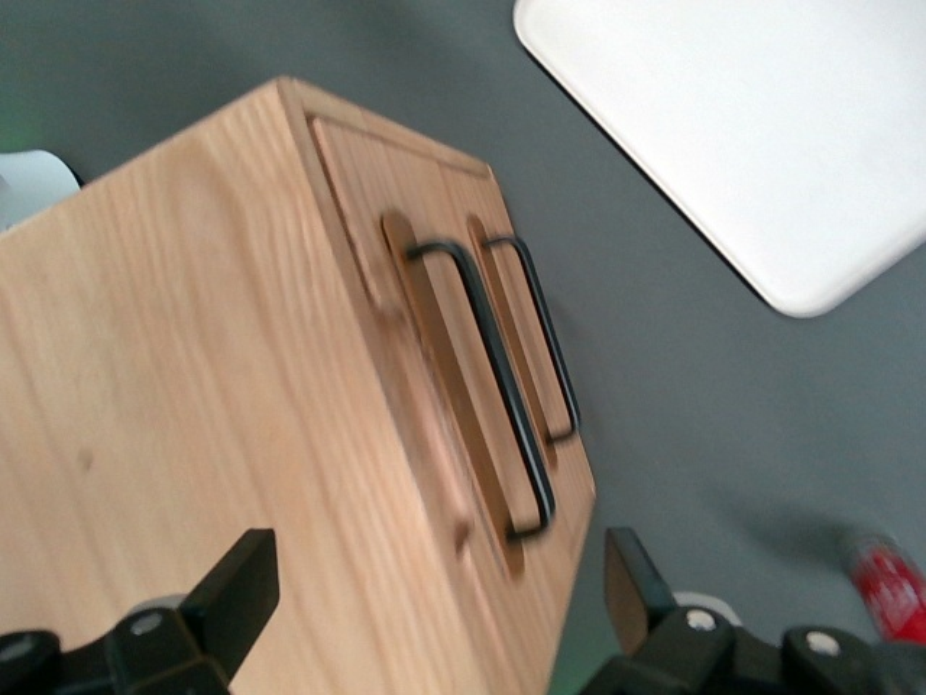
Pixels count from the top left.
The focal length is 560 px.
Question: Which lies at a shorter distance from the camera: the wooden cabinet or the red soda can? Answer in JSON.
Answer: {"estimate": "wooden cabinet"}

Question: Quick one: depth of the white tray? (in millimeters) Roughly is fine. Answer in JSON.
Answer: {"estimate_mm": 460}

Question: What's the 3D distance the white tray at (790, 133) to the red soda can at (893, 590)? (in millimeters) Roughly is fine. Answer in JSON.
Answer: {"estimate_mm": 382}

